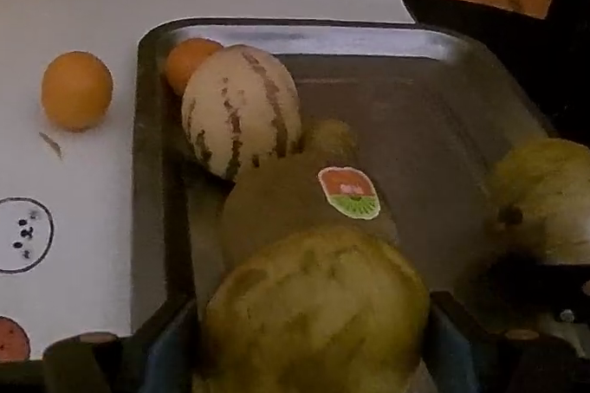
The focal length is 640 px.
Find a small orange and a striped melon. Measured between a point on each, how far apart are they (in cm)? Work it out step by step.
Small orange: pixel (78, 86), depth ≈ 26.3 cm
Striped melon: pixel (242, 117), depth ≈ 24.5 cm
Difference across the image ≈ 7.5 cm
Depth difference = 26.3 − 24.5 = 1.8 cm
Distance = √(difference across the image² + depth difference²) = √(7.5² + 1.8²) = 7.7 cm
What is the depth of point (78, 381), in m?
0.089
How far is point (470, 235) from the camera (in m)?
0.266
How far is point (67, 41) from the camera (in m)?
0.341
